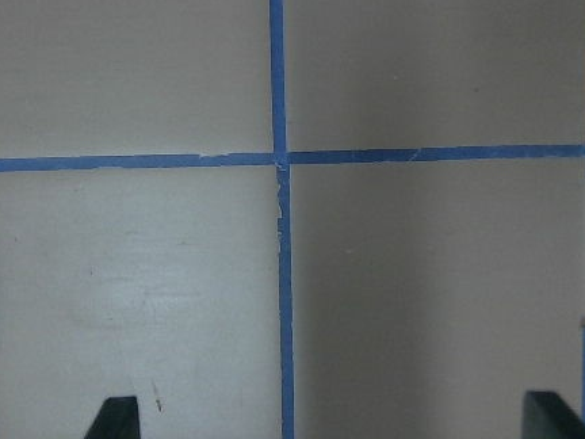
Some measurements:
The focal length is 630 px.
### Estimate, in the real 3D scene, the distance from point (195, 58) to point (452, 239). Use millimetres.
244mm

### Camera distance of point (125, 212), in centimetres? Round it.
49cm

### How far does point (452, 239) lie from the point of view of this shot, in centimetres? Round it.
50cm

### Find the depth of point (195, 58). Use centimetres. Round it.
47cm

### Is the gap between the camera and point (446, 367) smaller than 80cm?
Yes

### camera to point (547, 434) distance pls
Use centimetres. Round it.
14cm

